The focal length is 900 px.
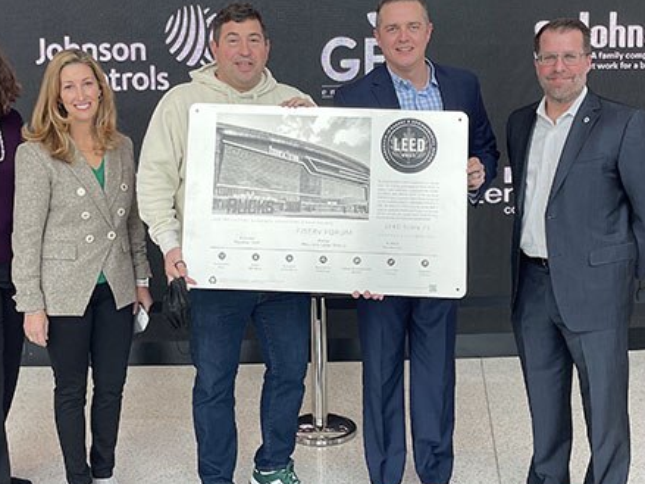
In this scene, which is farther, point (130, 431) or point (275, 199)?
point (130, 431)

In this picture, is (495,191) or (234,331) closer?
(234,331)

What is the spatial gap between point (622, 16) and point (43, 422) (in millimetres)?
3095

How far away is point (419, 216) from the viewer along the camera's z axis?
2.59m

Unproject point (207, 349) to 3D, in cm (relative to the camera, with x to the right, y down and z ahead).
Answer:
(-34, 32, 266)

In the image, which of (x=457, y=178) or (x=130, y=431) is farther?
(x=130, y=431)

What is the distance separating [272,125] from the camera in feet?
8.49

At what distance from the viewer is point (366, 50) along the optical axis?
4.09 meters

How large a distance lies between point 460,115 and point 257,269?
0.73 metres

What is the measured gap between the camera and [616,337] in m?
2.46

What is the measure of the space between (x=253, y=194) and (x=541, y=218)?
0.82m

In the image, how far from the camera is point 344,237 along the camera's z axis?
8.55 feet

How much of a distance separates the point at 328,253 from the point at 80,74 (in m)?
0.86

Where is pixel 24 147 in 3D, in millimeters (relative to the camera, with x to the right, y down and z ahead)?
(-837, -264, 2518)

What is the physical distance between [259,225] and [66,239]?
0.55 meters

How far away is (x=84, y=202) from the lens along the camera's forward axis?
2540mm

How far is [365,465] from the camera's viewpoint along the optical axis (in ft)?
10.6

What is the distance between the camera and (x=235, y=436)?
9.26 feet

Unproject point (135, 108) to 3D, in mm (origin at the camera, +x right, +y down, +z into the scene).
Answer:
(-859, -616, 4137)

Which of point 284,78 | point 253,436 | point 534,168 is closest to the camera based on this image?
point 534,168

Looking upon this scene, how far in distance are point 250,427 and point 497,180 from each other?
5.36ft

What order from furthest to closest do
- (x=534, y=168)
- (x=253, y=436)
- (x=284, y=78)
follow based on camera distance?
1. (x=284, y=78)
2. (x=253, y=436)
3. (x=534, y=168)

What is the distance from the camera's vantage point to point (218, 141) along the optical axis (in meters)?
2.57
